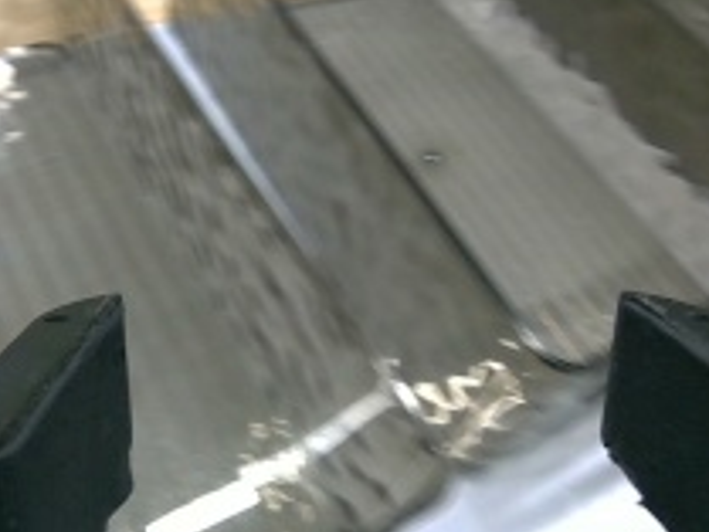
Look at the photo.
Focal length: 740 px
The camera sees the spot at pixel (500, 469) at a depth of 9.7 inches.
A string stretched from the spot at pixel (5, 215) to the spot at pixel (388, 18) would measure 8.7 inches.
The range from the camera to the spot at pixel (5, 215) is 10.3 inches.
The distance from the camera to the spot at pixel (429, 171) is 12.7 inches.
